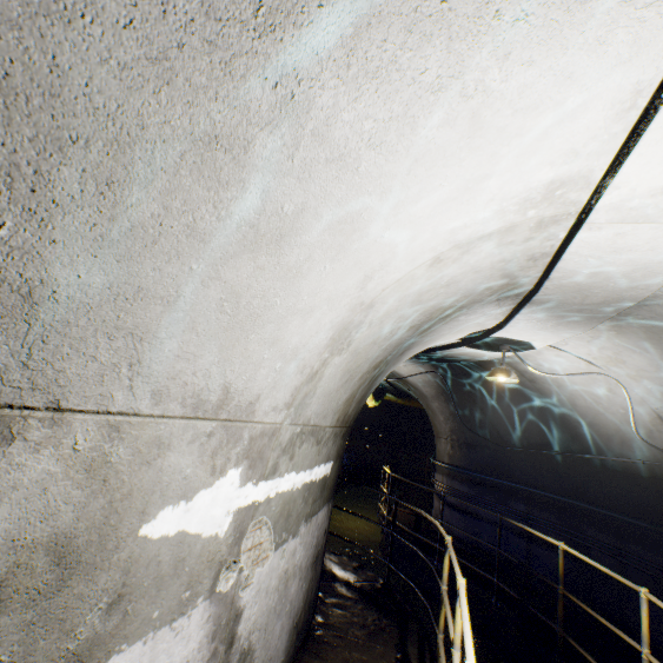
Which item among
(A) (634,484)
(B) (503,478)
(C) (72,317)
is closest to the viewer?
(C) (72,317)

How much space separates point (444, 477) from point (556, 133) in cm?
925

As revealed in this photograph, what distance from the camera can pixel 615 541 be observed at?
5870 millimetres

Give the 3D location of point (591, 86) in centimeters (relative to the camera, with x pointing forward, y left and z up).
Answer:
(154, -105, 99)

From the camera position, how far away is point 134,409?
1320 mm

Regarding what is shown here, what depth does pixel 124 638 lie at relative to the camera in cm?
153

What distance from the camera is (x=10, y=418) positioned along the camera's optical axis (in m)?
0.94

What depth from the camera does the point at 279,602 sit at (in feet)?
10.4

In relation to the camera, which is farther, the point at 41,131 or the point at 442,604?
the point at 442,604

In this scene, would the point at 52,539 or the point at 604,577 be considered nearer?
the point at 52,539

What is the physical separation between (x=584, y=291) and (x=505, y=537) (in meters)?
6.39

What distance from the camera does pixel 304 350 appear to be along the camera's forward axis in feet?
7.73

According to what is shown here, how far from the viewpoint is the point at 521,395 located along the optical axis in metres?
7.28

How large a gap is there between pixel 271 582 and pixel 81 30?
338cm

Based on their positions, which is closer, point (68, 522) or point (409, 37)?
point (409, 37)

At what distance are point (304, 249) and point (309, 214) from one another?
0.18 metres

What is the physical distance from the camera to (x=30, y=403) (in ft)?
3.21

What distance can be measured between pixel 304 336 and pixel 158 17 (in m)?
1.64

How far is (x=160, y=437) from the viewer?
1.49 m

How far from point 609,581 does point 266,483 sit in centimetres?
624

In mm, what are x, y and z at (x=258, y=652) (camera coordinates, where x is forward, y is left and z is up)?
(2864, 553, -2404)

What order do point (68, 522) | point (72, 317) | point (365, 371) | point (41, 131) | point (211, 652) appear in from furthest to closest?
point (365, 371), point (211, 652), point (68, 522), point (72, 317), point (41, 131)

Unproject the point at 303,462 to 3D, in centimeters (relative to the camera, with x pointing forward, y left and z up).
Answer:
(322, 25, -111)
